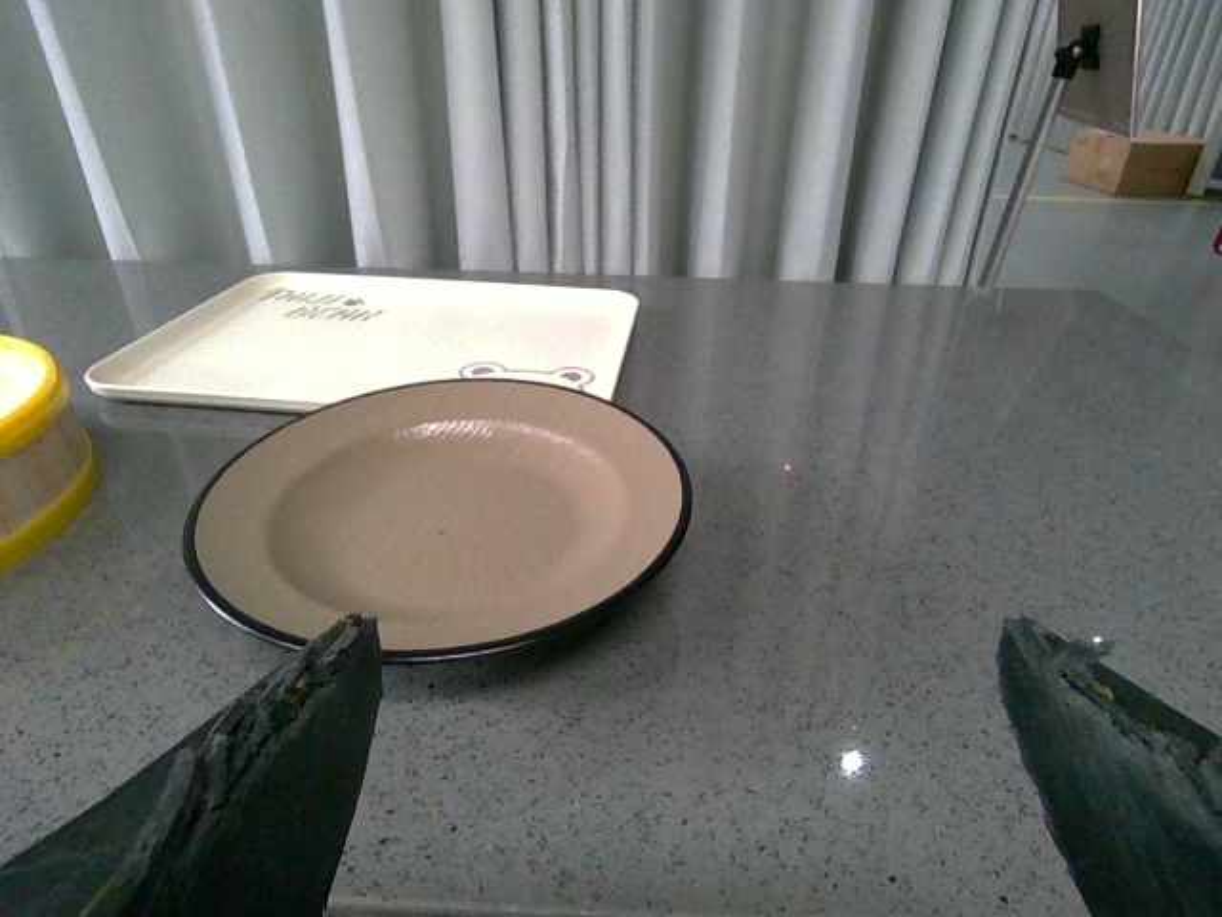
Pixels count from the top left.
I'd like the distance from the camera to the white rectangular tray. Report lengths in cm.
63.1 cm
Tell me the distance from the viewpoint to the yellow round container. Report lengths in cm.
38.4 cm
